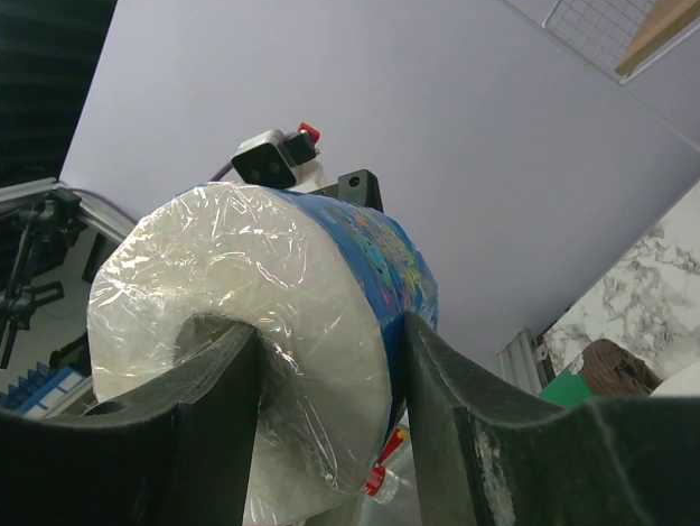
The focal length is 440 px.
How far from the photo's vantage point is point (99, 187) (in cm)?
87.8

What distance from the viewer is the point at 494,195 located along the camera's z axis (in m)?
0.712

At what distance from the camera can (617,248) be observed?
0.697 m

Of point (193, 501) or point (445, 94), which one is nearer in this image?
point (193, 501)

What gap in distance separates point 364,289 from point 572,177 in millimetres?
666

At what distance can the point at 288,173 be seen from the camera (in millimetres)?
336

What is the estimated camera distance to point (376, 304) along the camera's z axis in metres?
0.123

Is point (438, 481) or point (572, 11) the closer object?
point (438, 481)

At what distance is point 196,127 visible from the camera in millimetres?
783

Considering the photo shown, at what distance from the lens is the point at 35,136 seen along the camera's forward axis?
2.452m

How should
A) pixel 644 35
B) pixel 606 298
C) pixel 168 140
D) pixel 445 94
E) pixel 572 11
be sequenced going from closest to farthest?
pixel 644 35 < pixel 572 11 < pixel 606 298 < pixel 445 94 < pixel 168 140

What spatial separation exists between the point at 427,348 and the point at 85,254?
2899 millimetres

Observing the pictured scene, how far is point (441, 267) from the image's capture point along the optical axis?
0.778 meters

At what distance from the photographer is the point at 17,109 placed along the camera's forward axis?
227.2cm

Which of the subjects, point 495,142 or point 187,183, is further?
point 187,183

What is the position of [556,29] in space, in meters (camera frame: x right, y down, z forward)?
(0.164, -0.185, 0.344)

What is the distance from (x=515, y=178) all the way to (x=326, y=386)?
65.8cm

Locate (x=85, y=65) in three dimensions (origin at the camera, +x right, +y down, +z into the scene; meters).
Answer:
(-1.500, -1.119, 2.479)

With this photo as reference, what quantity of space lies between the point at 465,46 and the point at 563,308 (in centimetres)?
45.9

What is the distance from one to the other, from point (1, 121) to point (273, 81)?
2280mm

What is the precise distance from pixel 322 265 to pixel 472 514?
0.070 m

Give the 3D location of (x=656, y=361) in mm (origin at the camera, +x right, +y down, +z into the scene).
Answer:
(336, 108, 473)

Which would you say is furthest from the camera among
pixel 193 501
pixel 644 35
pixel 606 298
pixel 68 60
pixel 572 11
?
pixel 68 60
